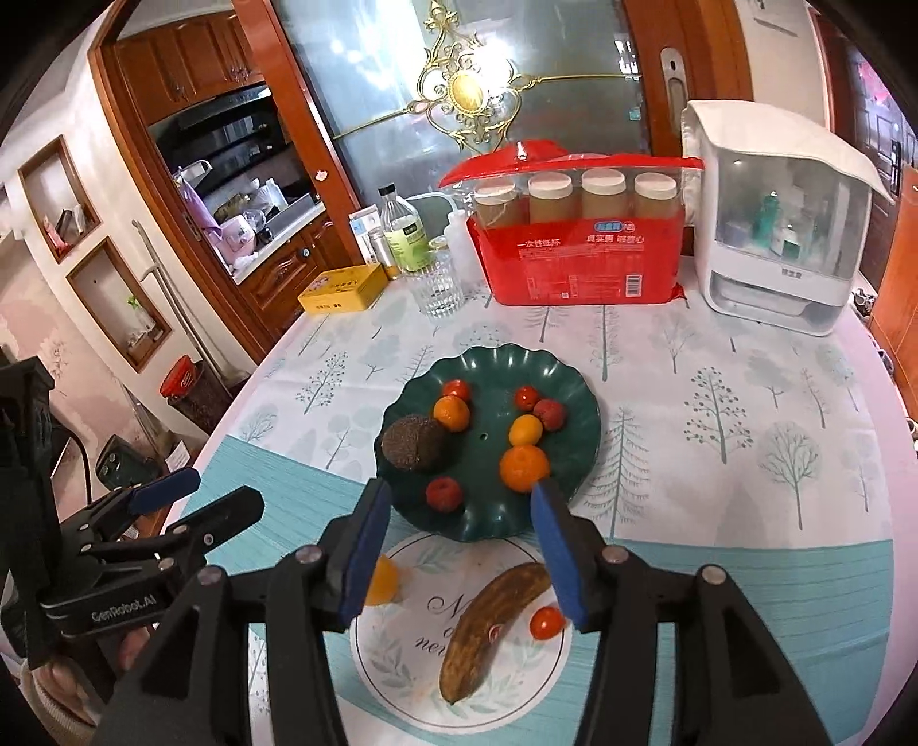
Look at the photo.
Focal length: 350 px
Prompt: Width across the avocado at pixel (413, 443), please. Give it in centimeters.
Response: 6.9 cm

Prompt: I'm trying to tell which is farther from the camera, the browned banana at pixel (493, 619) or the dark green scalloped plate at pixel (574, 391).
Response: the dark green scalloped plate

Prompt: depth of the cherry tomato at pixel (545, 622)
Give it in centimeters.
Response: 22.2 cm

